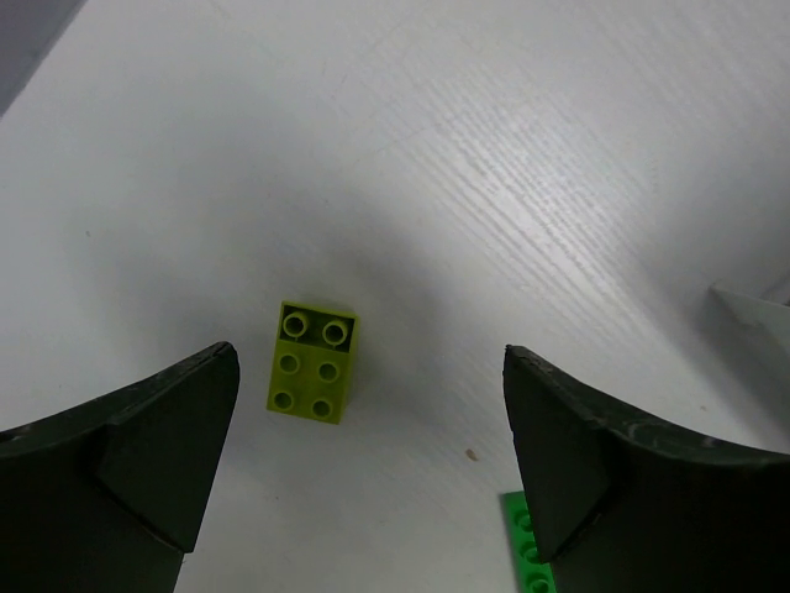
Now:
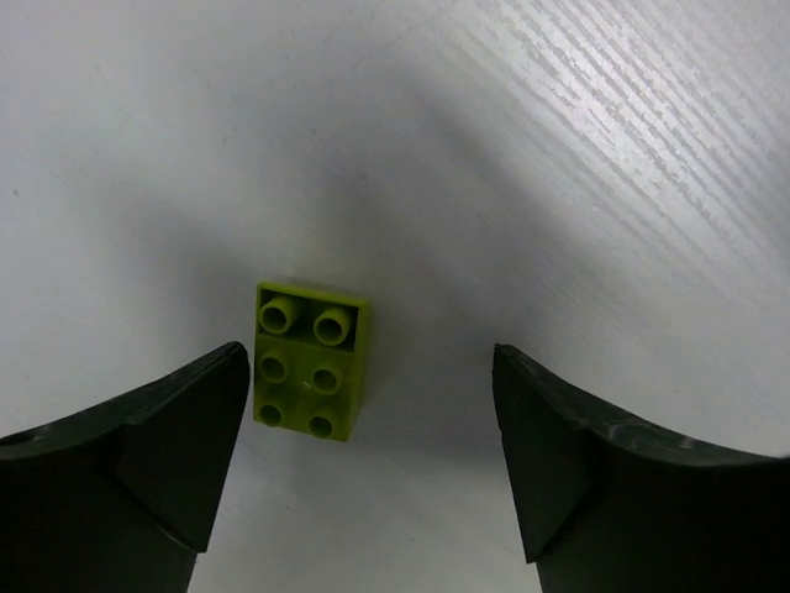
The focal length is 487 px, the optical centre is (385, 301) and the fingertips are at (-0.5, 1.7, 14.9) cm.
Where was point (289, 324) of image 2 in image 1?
[304, 330]
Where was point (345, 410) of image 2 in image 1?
[339, 397]
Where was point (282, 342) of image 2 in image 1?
[295, 344]
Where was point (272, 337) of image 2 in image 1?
[288, 341]
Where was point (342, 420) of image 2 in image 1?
[337, 405]
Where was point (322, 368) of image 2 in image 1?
[326, 363]
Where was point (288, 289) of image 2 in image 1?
[303, 305]
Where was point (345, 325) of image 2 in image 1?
[344, 331]
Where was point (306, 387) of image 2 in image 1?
[313, 377]
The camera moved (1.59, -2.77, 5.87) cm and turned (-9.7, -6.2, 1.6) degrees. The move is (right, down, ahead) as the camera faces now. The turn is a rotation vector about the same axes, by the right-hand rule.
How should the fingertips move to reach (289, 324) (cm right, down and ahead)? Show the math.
Match in image 1: (304, 330)
Lens distortion: small
Corrected for the turn = (304, 330) rotated by (9.7, 6.2, -1.6) degrees = (357, 249)
Shift in y = 249 - 324 = -75 px
Pixels from centre = 249 - 301 = -52 px
Depth = (focal length · move down - pixels from centre · move ahead) / shift = (487 · (-2.77) - (-52) · 5.87) / (-75) = (-1348.99 - (-305.24)) / (-75) = -1043.75 / (-75) = 13.9 cm
Right of the camera = (x - centre x) · depth / focal length = (289 - 385) · 13.9 / 487 = -2.7 cm
Down from the camera = (y - centre y) · depth / focal length = (324 - 301) · 13.9 / 487 = 0.7 cm
From the fingertips = (right, down, depth) - fingertips = (-2.7, 0.7, 13.9) - (-0.5, 1.7, 14.9) = (-2.2, -1.0, -1.0) cm
Between the fingers? maybe
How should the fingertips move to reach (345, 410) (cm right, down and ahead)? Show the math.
Match in image 1: (339, 397)
Lens distortion: small
Corrected for the turn = (339, 397) rotated by (9.7, 6.2, -1.6) degrees = (394, 314)
Shift in y = 314 - 410 = -96 px
Pixels from centre = 314 - 301 = 13 px
Depth = (focal length · move down - pixels from centre · move ahead) / shift = (487 · (-2.77) - 13 · 5.87) / (-96) = (-1348.99 - 76.31) / (-96) = -1425.3 / (-96) = 14.8 cm
Right of the camera = (x - centre x) · depth / focal length = (345 - 385) · 14.8 / 487 = -1.2 cm
Down from the camera = (y - centre y) · depth / focal length = (410 - 301) · 14.8 / 487 = 3.3 cm
From the fingertips = (right, down, depth) - fingertips = (-1.2, 3.3, 14.8) - (-0.5, 1.7, 14.9) = (-0.7, 1.6, -0.1) cm
Between the fingers? maybe
